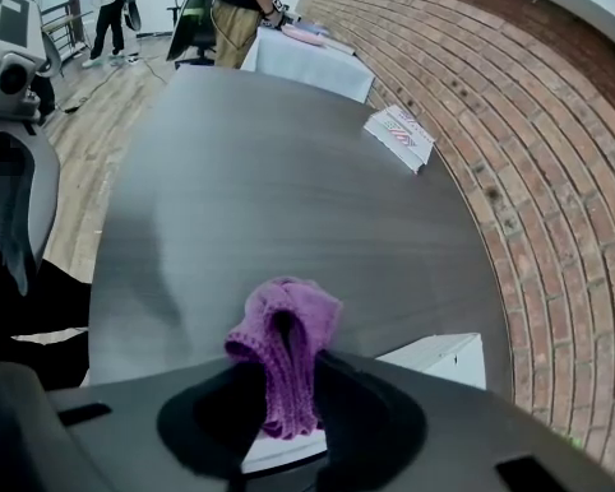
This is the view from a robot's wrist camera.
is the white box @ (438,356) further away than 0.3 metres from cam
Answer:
No.
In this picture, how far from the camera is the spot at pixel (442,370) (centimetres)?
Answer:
Around 13 centimetres.
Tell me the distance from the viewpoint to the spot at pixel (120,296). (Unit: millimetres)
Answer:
It's about 130 millimetres away.
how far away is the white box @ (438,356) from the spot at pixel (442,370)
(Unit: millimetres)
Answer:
I get 18 millimetres.
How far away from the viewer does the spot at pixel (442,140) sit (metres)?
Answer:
I'd estimate 0.58 metres.
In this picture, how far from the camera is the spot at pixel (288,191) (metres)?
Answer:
The depth is 0.25 metres.
